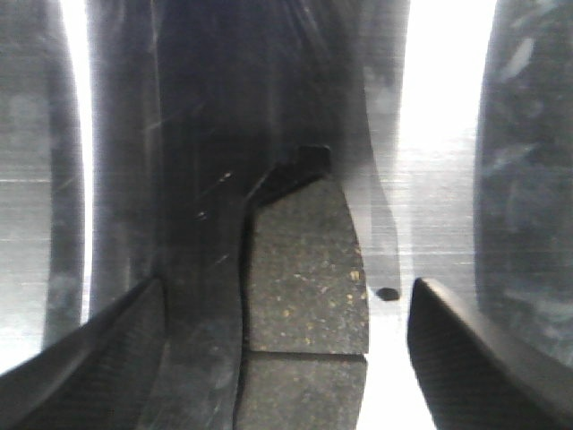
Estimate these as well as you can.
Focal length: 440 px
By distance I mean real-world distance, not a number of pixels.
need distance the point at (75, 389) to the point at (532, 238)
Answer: Approx. 14.1 cm.
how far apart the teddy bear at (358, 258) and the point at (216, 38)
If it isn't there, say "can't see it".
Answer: can't see it
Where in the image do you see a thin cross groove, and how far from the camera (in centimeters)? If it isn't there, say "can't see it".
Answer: (306, 356), 13.0 cm
